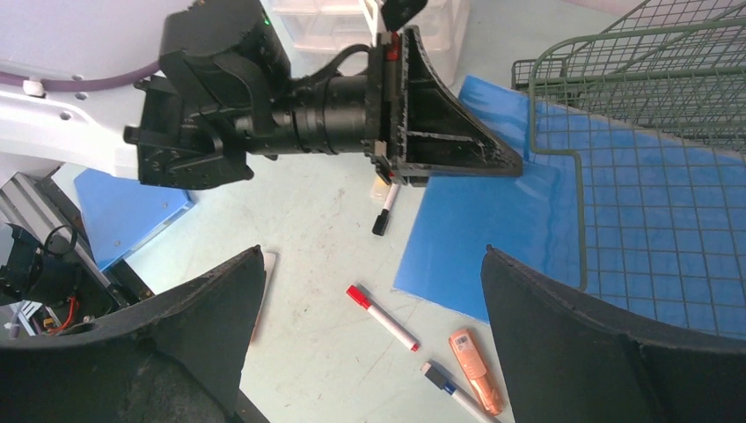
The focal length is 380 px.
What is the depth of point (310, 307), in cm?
46.7
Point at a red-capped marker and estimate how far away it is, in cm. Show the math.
Pixel: (353, 291)
Edges: (348, 288), (417, 349)
Size in the image = √((417 − 348)² + (349 − 288)²) = 92 px
Actual size ≈ 10.4 cm
Depth = focal length × actual size ÷ size in the image = 380 × 10.4 ÷ 92 = 43.0 cm
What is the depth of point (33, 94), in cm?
24.1
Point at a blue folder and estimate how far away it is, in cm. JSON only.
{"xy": [620, 213], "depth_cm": 22.8}
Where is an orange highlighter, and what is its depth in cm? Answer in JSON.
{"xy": [462, 343], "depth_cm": 39.7}
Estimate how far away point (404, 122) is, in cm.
24.4
